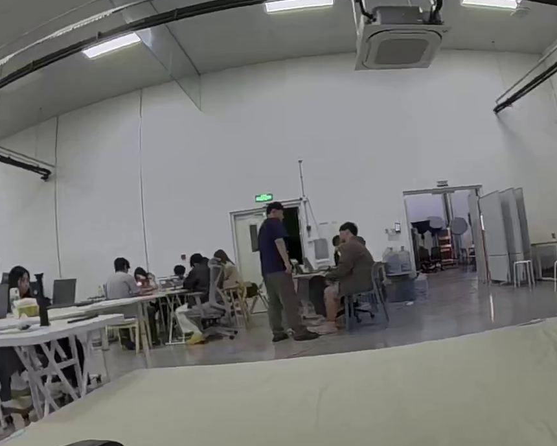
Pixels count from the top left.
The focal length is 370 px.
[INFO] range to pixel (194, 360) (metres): 3.78
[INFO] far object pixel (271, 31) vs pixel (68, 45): pixel (271, 31)
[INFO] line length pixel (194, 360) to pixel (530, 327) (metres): 3.41
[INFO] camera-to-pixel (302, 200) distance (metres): 7.33
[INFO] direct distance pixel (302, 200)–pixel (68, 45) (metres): 5.42
